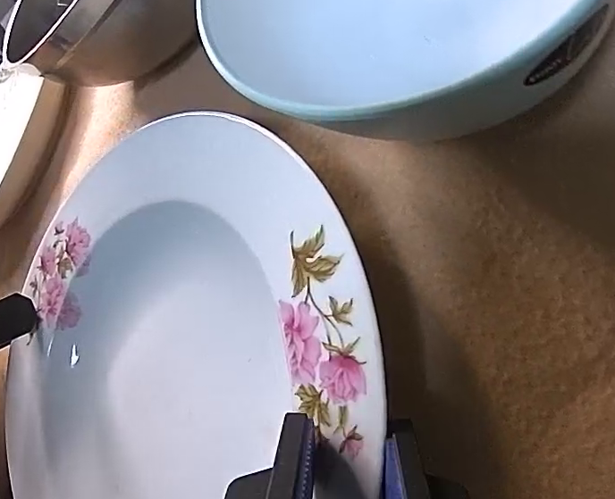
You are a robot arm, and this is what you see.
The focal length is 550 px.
Which of the surface at [545, 432] or the surface at [230, 282] is the shorter distance from the camera?
the surface at [545, 432]

If I'm looking through this camera, how far away is the surface at [147, 383], in cm?
about 20 cm

The surface at [62, 447] or the surface at [198, 343], farther from camera?
the surface at [62, 447]

whether the surface at [206, 104] is farther from the viewer than the surface at [259, 443]
Return a boolean.
true

